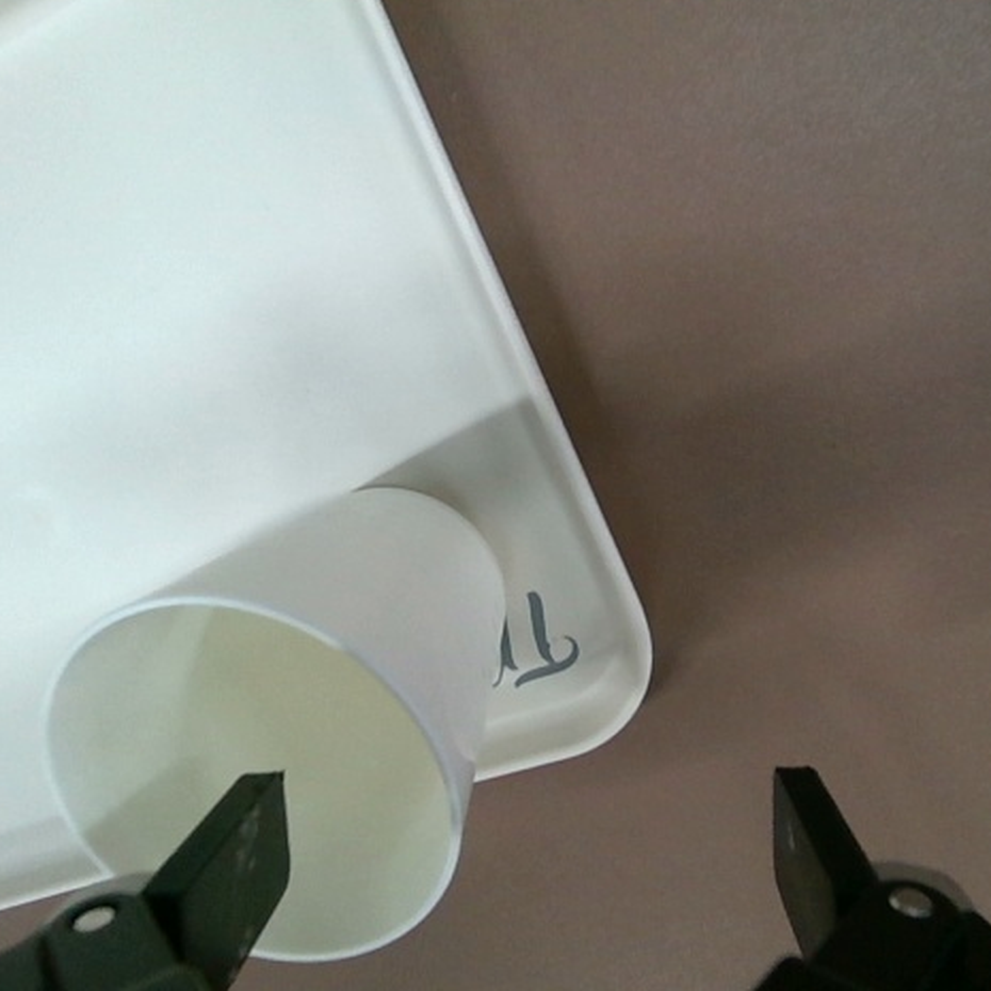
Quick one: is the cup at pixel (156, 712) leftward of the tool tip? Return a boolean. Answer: True
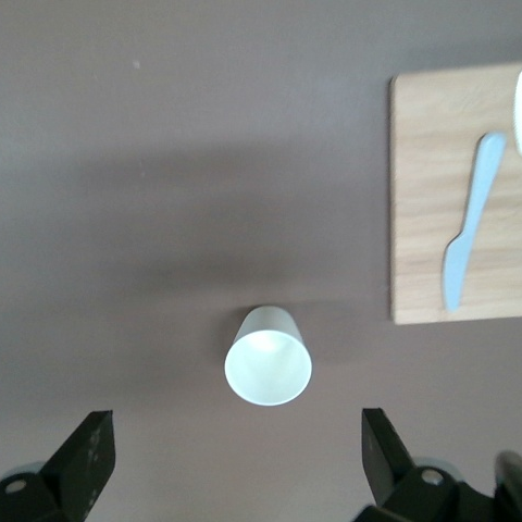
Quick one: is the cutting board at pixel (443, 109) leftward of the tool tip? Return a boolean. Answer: False
